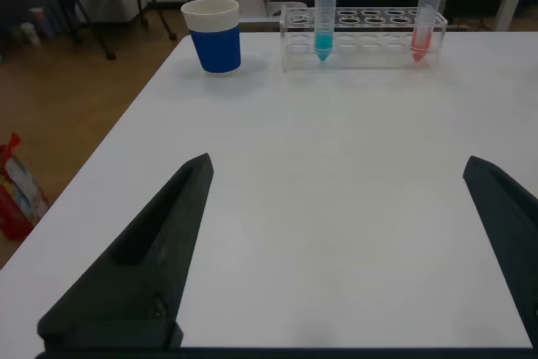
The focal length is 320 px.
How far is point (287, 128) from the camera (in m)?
0.39
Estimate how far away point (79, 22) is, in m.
2.65
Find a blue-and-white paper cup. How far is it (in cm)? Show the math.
Pixel: (211, 15)
Edges: (191, 37), (238, 35)
Apparent size = sqrt((238 - 191)**2 + (37 - 35)**2) = 47 px
Physical size ~ 6.4 cm
Depth = focal length * physical size / apparent size = 320 * 6.4 / 47 = 43.6 cm
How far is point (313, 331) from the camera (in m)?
0.22
